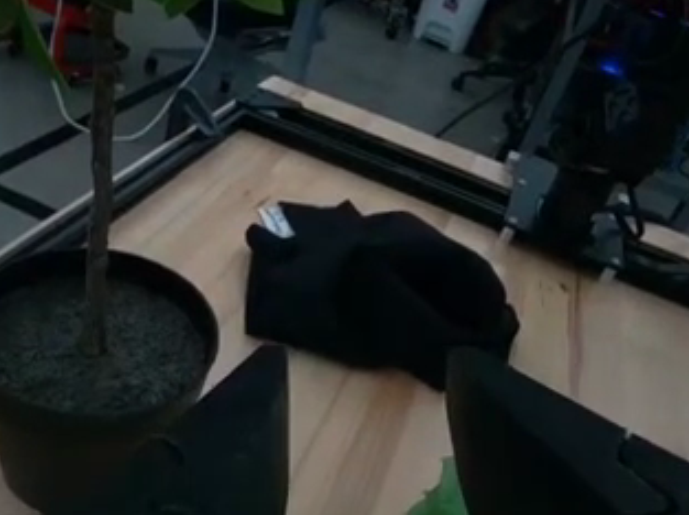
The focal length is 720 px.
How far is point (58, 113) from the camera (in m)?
2.67
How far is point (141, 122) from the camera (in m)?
2.80
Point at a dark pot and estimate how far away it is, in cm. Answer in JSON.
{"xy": [64, 450], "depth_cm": 31.4}
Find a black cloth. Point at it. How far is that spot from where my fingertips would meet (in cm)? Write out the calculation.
Where the fingertips would meet: pixel (373, 387), depth ≈ 11.0 cm
Black cloth: pixel (373, 291), depth ≈ 50.7 cm
Ahead = object depth − fingertip depth = 50.7 − 11.0 = 39.7 cm
Right of the fingertips ≈ 3.7 cm
Down from the fingertips ≈ 0.1 cm
Total distance = √(ahead² + right² + down²) = √(39.7² + 3.7² + 0.1²) = 39.9 cm
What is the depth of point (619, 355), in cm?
61.9
